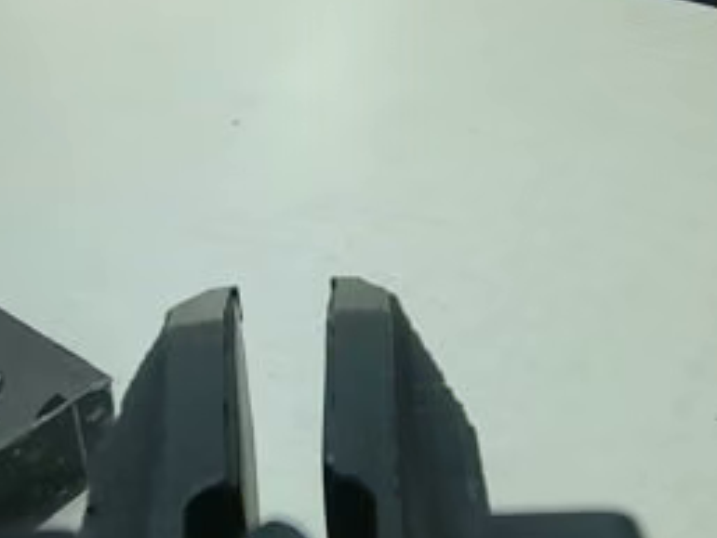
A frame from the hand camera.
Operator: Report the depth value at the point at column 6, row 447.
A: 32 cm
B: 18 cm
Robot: B
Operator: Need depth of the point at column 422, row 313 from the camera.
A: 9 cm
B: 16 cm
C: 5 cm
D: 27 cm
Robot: D
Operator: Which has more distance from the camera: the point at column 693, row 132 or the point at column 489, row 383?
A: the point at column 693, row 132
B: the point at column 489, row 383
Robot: A
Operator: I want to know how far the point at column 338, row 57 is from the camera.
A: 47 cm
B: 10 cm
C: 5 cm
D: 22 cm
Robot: A
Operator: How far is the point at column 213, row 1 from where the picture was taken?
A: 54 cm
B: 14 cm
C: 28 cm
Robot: A
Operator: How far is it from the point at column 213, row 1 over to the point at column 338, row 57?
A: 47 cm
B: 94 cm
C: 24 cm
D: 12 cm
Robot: D
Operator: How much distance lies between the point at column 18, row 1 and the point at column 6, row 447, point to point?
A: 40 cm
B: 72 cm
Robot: A
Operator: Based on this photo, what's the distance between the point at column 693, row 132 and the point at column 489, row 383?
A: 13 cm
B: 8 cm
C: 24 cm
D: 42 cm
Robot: C
